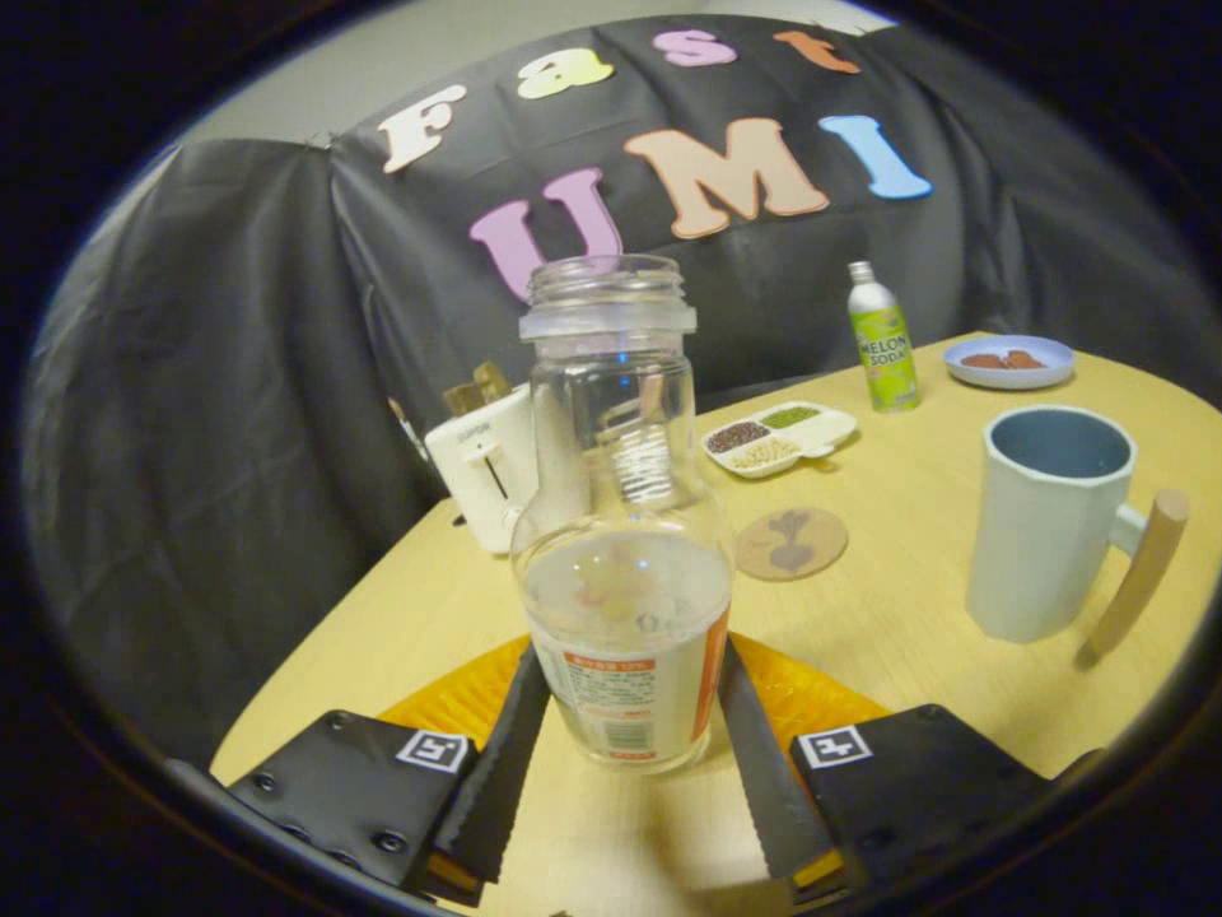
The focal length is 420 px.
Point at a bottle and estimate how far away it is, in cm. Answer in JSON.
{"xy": [621, 536], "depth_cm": 9.4}
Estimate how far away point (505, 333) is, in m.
0.748
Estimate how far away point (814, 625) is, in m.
0.203
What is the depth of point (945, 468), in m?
0.288
